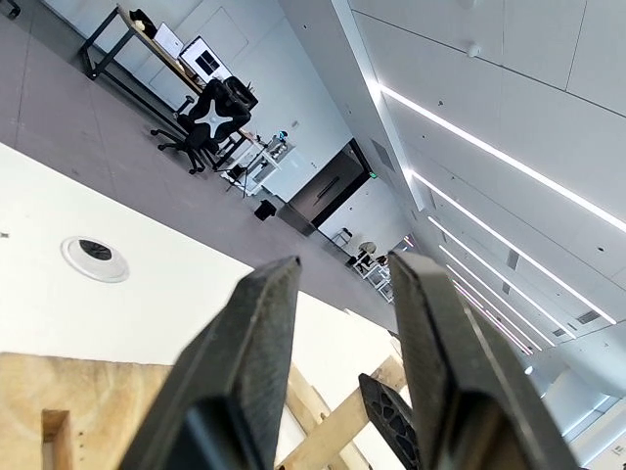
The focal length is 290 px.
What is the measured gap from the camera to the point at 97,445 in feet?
0.53

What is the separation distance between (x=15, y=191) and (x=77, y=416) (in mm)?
250

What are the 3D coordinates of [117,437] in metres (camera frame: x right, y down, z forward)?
(-0.124, 0.109, 0.172)

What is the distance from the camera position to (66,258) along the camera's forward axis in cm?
27.3

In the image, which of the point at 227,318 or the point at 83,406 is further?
the point at 83,406

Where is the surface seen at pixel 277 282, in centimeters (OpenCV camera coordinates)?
(-1.4, 0.8, 7.5)

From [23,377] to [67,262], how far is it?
0.15 m

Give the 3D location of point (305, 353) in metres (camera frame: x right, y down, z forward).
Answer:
(-0.046, 0.188, 0.536)

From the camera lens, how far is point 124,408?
7.30 inches

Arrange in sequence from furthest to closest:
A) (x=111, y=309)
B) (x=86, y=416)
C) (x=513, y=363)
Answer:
(x=111, y=309) → (x=86, y=416) → (x=513, y=363)

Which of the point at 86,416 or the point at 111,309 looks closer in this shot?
the point at 86,416

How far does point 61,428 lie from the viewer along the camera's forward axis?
0.516ft

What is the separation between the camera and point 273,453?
0.220 ft

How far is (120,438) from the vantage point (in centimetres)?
17.2

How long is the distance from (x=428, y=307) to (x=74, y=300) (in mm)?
303

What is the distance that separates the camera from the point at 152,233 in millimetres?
415

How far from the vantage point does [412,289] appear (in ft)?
0.23

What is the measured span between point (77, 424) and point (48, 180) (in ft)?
0.97

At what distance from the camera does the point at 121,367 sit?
0.20 metres

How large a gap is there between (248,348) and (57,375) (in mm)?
181

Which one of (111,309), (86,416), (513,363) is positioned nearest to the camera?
(513,363)

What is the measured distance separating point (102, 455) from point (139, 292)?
7.41 inches

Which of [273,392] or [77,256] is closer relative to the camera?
[273,392]
